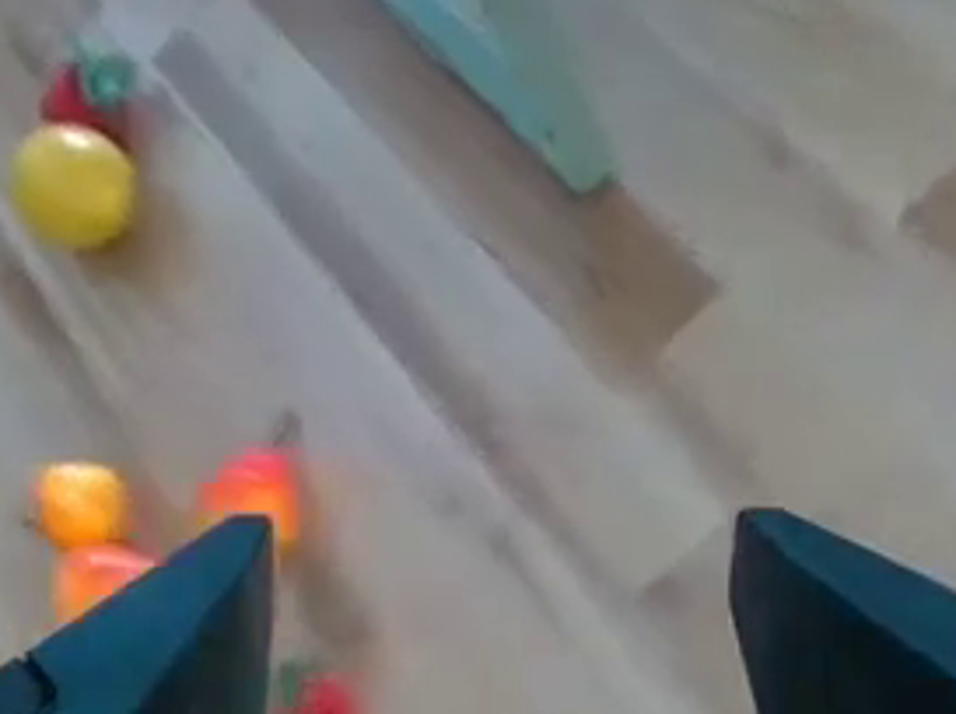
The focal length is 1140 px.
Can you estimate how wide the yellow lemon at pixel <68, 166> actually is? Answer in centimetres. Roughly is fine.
Looks like 4 centimetres.
